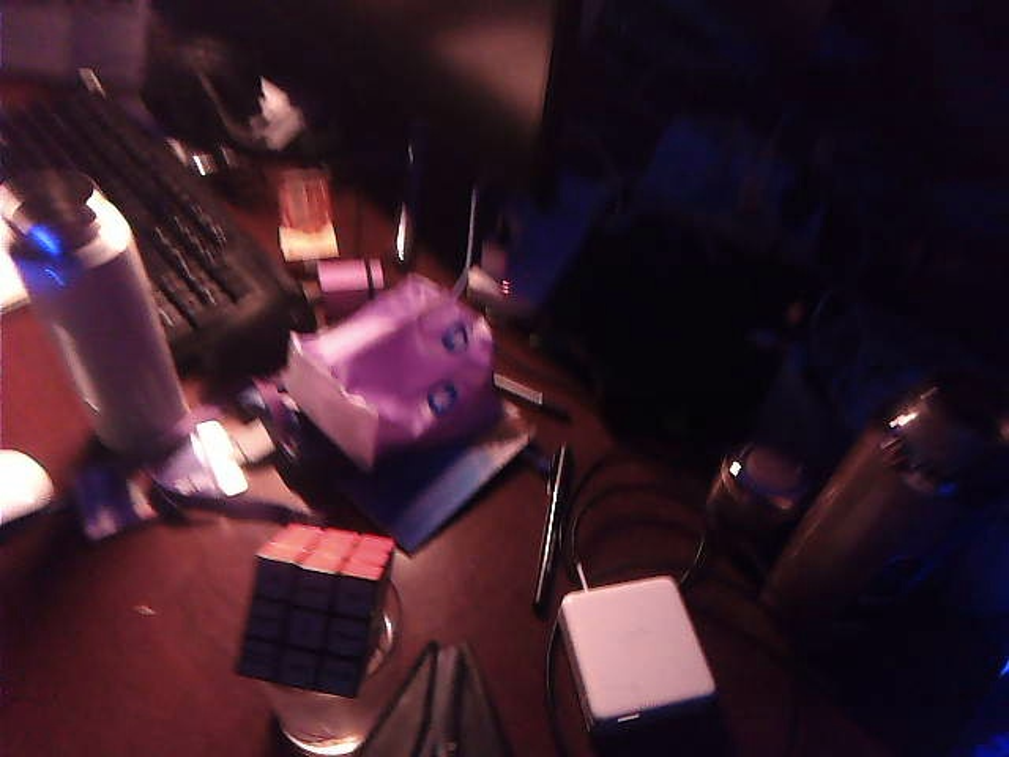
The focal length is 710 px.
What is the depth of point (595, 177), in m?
0.795
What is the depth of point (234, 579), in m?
0.479
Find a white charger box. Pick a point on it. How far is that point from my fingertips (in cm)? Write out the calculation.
Where the fingertips would meet: pixel (446, 655), depth: about 9.6 cm
White charger box: pixel (636, 655), depth: about 44.0 cm
Ahead = object depth - fingertip depth = 44.0 - 9.6 = 34.4 cm
Right of the fingertips: about 8.4 cm
Down from the fingertips: about 13.3 cm
Total distance = sqrt(ahead^2 + right^2 + down^2) = sqrt(34.4^2 + 8.4^2 + 13.3^2) = 37.8 cm
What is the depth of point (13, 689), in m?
0.418
